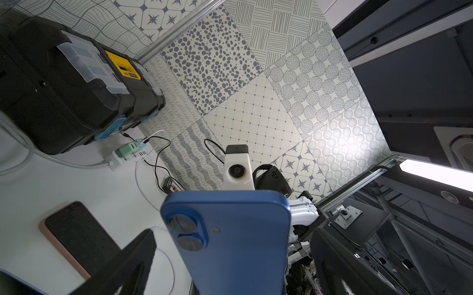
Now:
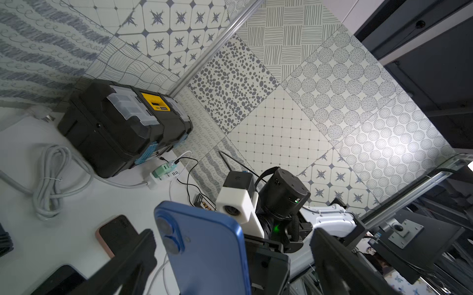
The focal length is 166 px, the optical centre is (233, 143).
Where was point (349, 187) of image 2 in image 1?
[311, 177]
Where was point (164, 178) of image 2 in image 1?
[130, 158]
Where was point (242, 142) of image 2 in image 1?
[219, 126]
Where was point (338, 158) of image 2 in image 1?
[305, 151]
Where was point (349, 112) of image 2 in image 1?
[321, 109]
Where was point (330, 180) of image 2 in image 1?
[297, 170]
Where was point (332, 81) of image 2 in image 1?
[310, 77]
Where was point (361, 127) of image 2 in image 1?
[328, 125]
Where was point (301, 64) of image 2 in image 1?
[285, 54]
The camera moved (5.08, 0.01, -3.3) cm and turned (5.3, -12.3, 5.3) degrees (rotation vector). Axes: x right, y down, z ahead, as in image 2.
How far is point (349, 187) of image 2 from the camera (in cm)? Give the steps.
In image 1: (311, 177)
Lens distortion: small
With the camera's turn undone = (311, 177) rotated by (-5.3, 12.3, -5.3) degrees = (367, 189)
Shift in x = 367 - 349 = 18 px
Pixels from centre = 367 - 233 = 134 px
Depth = (focal length · move right - pixels from centre · move ahead) / shift = (166 · 5.08 - 134 · (-3.3)) / 18 = (843.28 - (-442.2)) / 18 = 1285.48 / 18 = 71.4 cm
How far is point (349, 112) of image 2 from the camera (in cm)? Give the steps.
In image 1: (321, 109)
Lens distortion: small
With the camera's turn undone = (321, 109) rotated by (-5.3, 12.3, -5.3) degrees = (368, 110)
Shift in x = 368 - 349 = 19 px
Pixels from centre = 368 - 233 = 135 px
Depth = (focal length · move right - pixels from centre · move ahead) / shift = (166 · 5.08 - 135 · (-3.3)) / 19 = (843.28 - (-445.5)) / 19 = 1288.78 / 19 = 67.8 cm
